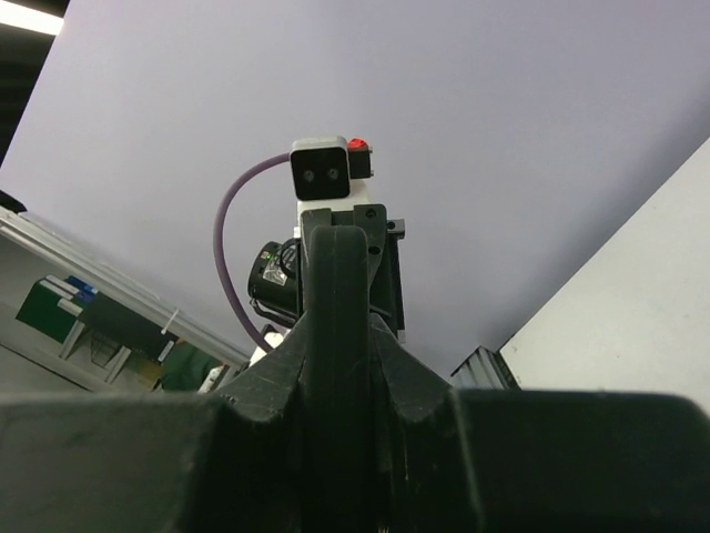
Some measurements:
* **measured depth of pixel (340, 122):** 70.8 centimetres
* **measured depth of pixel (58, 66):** 67.4 centimetres
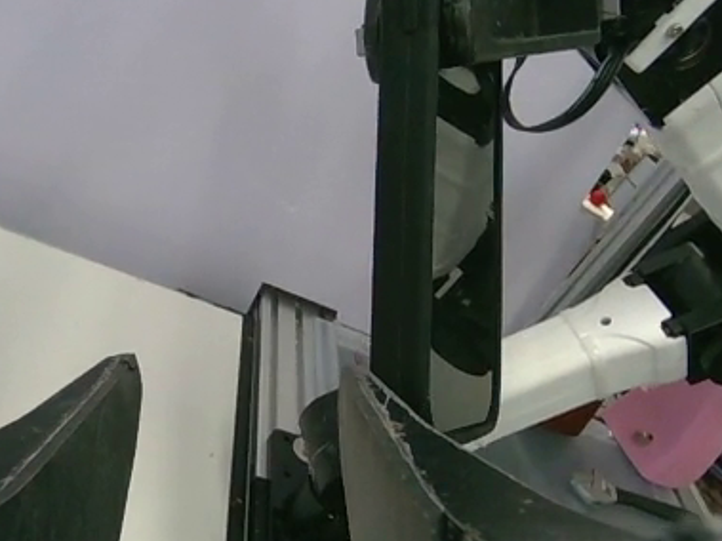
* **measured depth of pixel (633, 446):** 93.8 centimetres
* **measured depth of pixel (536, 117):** 76.7 centimetres
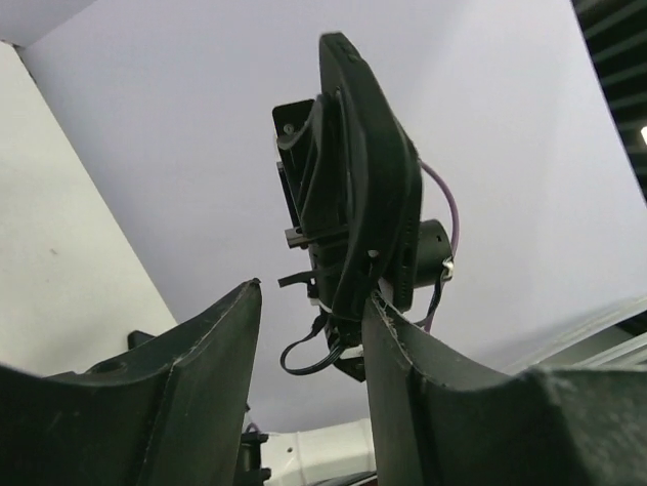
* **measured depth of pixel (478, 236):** 80.5 centimetres
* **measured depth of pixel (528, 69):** 75.3 centimetres
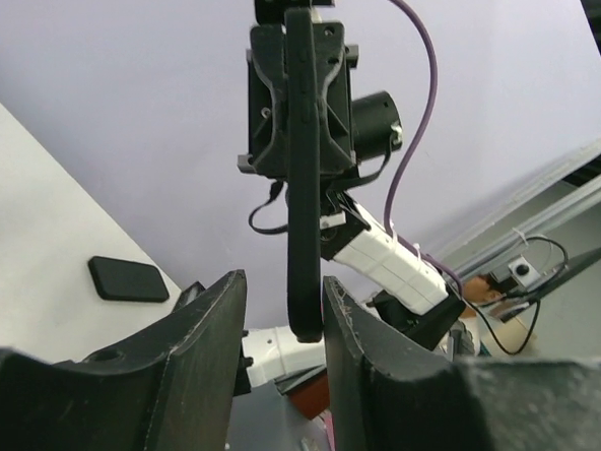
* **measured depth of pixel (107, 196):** 75.9 centimetres
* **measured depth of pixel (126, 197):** 76.3 centimetres
